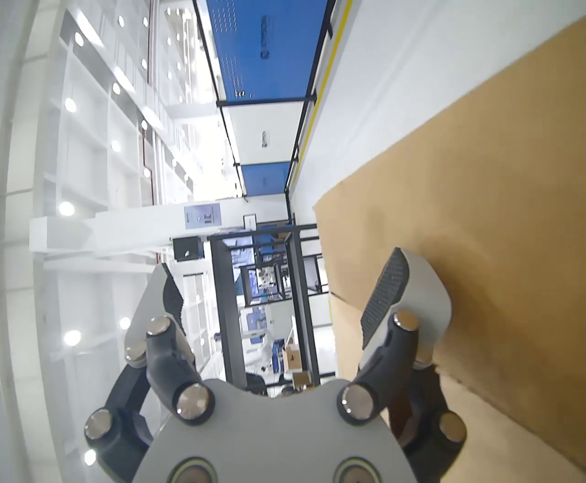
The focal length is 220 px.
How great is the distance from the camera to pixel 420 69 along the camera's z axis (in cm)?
105.3

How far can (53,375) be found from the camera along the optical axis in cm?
278.7

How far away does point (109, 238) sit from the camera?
3513mm

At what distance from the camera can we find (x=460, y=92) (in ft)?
2.861

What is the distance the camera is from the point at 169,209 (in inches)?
140.96

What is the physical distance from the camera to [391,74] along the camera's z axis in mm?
1277

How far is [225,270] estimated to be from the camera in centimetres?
92.6

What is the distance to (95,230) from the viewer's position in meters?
3.491
